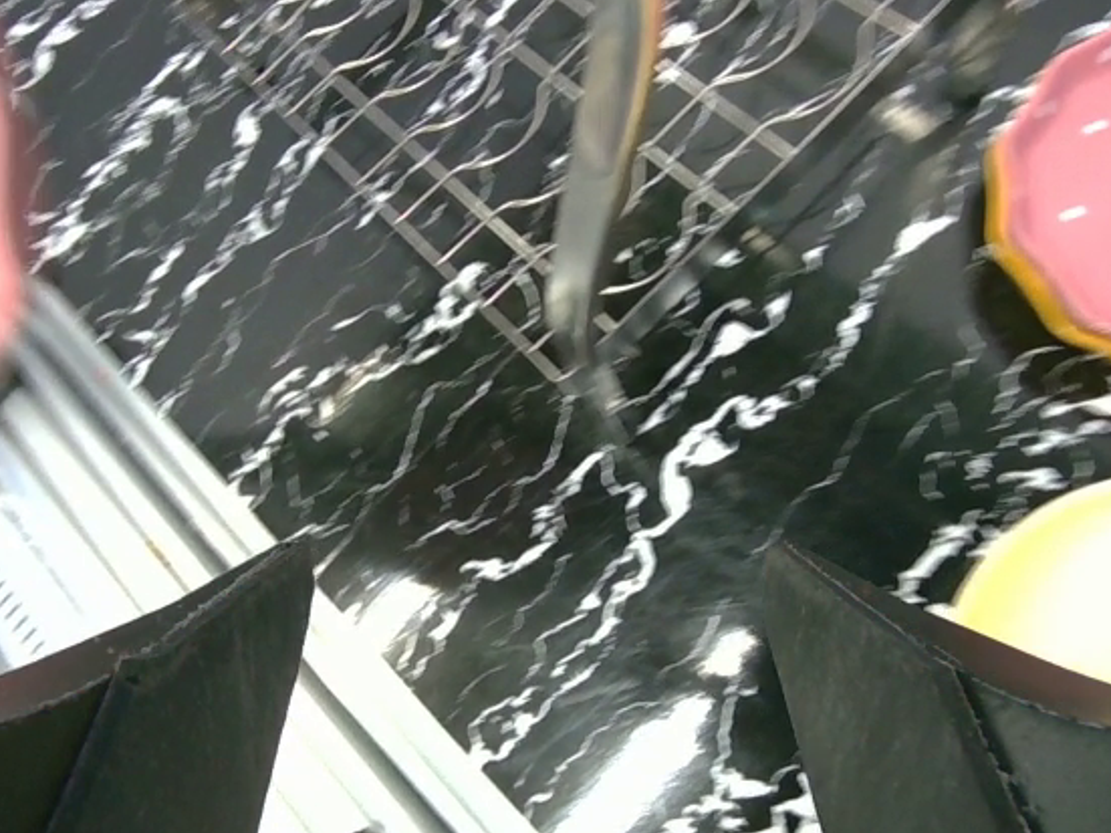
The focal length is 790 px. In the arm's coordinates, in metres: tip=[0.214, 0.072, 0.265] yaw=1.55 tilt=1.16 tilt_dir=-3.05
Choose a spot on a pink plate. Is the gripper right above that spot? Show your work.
Pink plate: at (1089, 154)
Going straight down, the gripper lands at: (667, 636)
Error right in the picture ≈ 0.206 m
Error up in the picture ≈ 0.208 m
Picture right, in the arm's axes = (cos(yaw), sin(yaw)) = (cos(1.55), sin(1.55)) = (0.021, 1.000)
Picture up, in the arm's axes = (-sin(yaw), cos(yaw)) = (-1.000, 0.021)
Move = error right × picture right + error up × picture up = 0.206 × (0.021, 1.000) + 0.208 × (-1.000, 0.021) = (-0.204, 0.210) m
Goal = tip + move = (0.214, 0.072) + (-0.204, 0.210) = (0.010, 0.282) m
Length of the move = √((-0.204)² + 0.210²) = 0.293 m
Lined up (within 0.02 m)? 0.293 ≥ 0.02, so no
